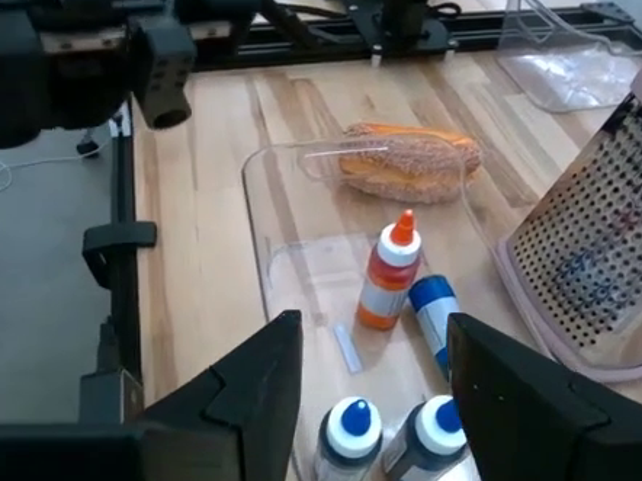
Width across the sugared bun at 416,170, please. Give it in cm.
7cm

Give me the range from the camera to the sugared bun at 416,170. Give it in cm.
45cm

